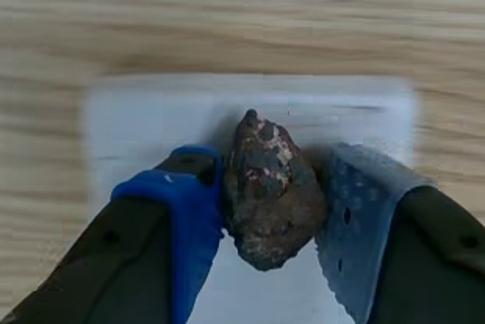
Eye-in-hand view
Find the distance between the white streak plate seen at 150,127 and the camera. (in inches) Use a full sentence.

Seen from the camera, the white streak plate seen at 150,127 lies at a depth of 4 inches.

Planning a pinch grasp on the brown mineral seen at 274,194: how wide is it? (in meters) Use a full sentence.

Edge to edge, the brown mineral seen at 274,194 spans 0.02 meters.

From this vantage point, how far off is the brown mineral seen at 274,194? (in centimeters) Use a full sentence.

Looking through the camera, the brown mineral seen at 274,194 is about 12 centimeters away.

